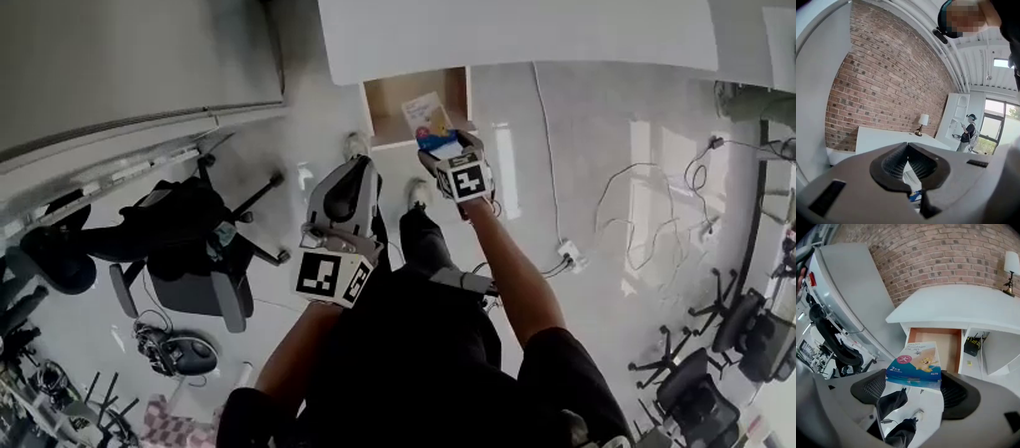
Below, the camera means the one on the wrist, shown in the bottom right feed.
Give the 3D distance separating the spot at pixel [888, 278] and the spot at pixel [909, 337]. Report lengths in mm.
~762 mm
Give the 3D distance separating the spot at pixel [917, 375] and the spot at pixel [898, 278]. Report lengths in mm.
~878 mm
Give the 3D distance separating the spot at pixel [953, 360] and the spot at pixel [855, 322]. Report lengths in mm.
~733 mm
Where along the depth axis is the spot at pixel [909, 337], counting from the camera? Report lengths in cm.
About 40.6 cm from the camera.
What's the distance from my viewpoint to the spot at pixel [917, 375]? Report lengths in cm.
Somewhere near 9.1 cm.
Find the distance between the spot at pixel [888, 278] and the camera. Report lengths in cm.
62.7 cm.
